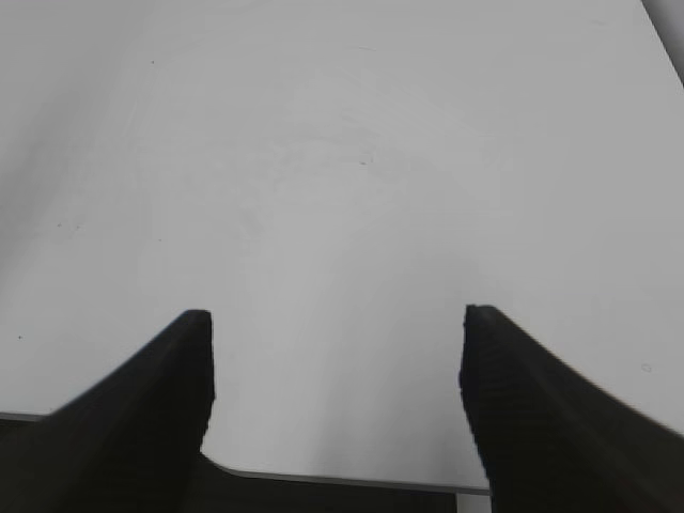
distance from camera to pixel [517, 102] = 52.6 cm
closer to viewer pixel [346, 212] vs pixel [449, 494] = pixel [449, 494]
pixel [517, 102] / pixel [190, 193] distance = 32.9 cm
camera range to pixel [257, 366] = 36.7 cm
pixel [211, 454] depth (from camera) = 33.3 cm
pixel [382, 219]–pixel [346, 212] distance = 3.1 cm
point-to-point distance pixel [449, 494]–pixel [211, 454] = 15.2 cm
